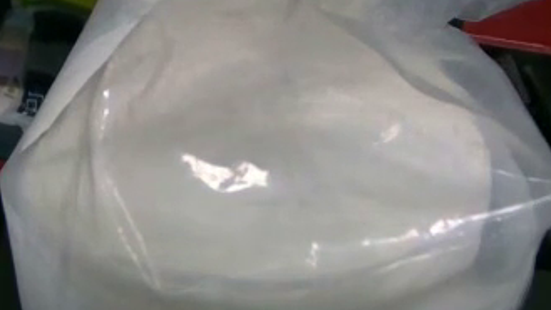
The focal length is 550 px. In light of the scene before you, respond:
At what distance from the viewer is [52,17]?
2.214 ft

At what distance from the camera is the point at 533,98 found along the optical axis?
79.9cm

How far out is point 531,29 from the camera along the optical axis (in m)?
0.354

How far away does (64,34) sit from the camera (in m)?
0.673

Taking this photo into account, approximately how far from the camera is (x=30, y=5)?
26.51 inches

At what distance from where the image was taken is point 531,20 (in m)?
0.354

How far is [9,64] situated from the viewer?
0.671 metres
